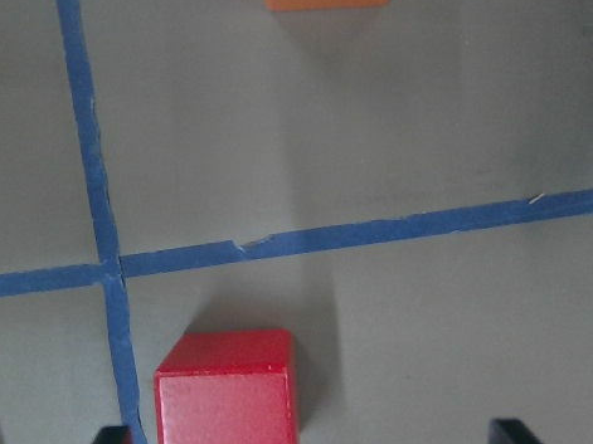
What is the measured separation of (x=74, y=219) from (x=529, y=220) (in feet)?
0.630

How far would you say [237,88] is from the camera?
242mm

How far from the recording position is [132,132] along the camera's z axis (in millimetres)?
244

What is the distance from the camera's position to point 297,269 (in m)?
0.249

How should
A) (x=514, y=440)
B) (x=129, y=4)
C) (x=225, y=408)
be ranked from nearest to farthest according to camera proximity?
(x=514, y=440), (x=225, y=408), (x=129, y=4)

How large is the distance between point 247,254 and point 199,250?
0.021 metres

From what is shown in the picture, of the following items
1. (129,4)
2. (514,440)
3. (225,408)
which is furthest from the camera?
(129,4)

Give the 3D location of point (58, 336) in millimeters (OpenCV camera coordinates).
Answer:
(-105, 51, 253)

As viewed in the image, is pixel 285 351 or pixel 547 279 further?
pixel 547 279

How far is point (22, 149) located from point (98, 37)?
0.058 m

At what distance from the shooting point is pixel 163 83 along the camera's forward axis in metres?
0.242

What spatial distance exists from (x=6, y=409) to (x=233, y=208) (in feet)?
0.452

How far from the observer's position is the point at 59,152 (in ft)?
0.804

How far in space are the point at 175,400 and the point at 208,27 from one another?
149mm

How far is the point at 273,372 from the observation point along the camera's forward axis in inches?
8.06

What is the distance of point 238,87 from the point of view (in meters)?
0.242

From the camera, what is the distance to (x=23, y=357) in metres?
0.253

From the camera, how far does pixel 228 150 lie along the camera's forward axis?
0.244 meters

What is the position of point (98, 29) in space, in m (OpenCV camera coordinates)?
(-0.083, -0.081, 0.240)

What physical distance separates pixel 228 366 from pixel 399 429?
92mm

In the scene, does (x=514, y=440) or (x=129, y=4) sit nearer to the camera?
(x=514, y=440)

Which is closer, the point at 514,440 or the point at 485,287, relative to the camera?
the point at 514,440

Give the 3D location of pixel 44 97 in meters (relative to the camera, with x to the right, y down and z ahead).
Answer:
(-0.107, -0.053, 0.243)
